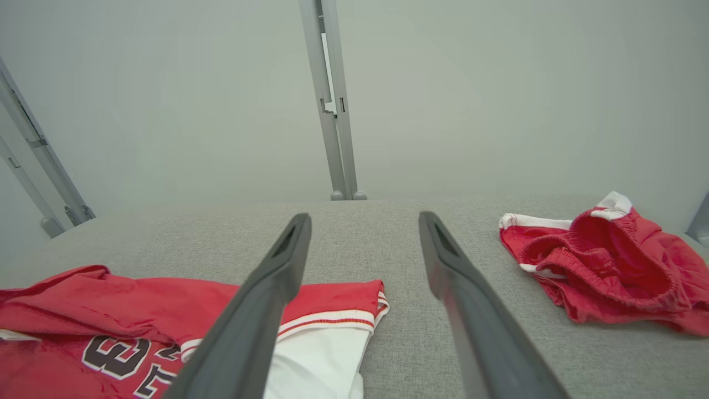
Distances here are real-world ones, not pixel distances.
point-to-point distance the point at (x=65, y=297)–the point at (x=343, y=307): 28.9 cm
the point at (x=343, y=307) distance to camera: 24.4 cm
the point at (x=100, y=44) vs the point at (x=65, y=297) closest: the point at (x=65, y=297)
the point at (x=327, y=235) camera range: 38.4 cm
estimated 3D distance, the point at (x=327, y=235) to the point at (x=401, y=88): 42.8 cm
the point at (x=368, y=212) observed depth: 43.5 cm
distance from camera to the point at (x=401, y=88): 64.0 cm
